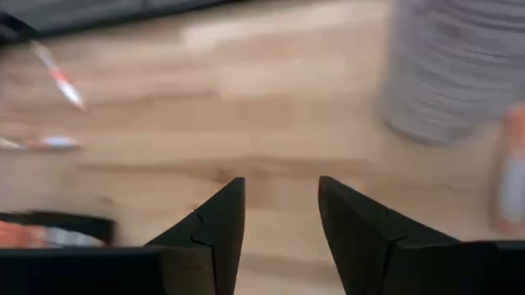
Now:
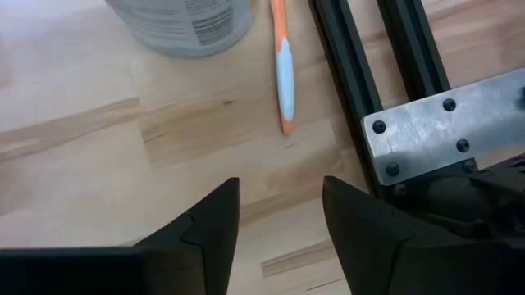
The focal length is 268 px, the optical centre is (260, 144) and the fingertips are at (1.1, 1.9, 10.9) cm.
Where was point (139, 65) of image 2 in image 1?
[378, 139]
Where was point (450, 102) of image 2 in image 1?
out of view
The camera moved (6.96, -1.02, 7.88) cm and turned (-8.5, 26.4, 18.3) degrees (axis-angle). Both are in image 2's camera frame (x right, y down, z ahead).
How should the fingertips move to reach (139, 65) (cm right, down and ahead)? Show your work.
Match in image 1: (378, 139)
Lens distortion: small
Corrected for the turn = (378, 139) rotated by (8.5, -26.4, -18.3) degrees = (237, 85)
Disparity in x = 237 - 139 = 98 px
Pixels from centre = 237 - 260 = -23 px
Depth = (focal length * move right - pixels from centre * move ahead) / disparity = (268 * 6.96 - (-23) * 7.88) / 98 = (1865.28 - (-181.24)) / 98 = 2046.52 / 98 = 20.9 cm
Right of the camera: about -9.6 cm
Down from the camera: about -6.3 cm
Offset = (right, down, depth) - fingertips = (-9.6, -6.3, 20.9) - (1.1, 1.9, 10.9) = (-10.7, -8.2, 10.0) cm
Between the fingers? no
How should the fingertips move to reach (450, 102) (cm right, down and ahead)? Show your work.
Match in image 1: out of view, so can't triangulate
Estimated depth: about 18.8 cm
Right of the camera: about 13.5 cm
Down from the camera: about -3.0 cm
Offset = (right, down, depth) - fingertips = (13.5, -3.0, 18.8) - (1.1, 1.9, 10.9) = (12.4, -4.9, 7.9) cm
Between the fingers? no
